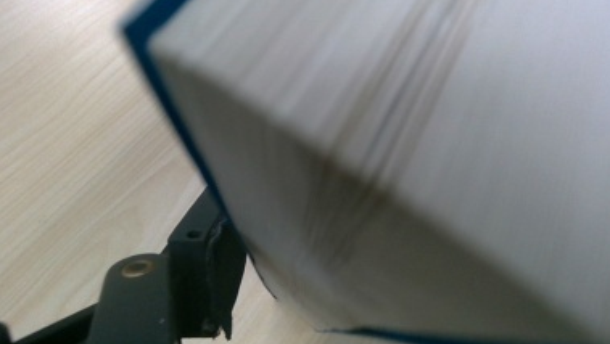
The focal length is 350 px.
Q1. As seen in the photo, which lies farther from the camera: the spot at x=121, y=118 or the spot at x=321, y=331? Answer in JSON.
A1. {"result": "spot at x=121, y=118"}

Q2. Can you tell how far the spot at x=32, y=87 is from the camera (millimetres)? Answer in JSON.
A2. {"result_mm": 299}

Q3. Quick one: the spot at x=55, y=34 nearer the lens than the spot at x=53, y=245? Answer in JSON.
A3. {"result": false}

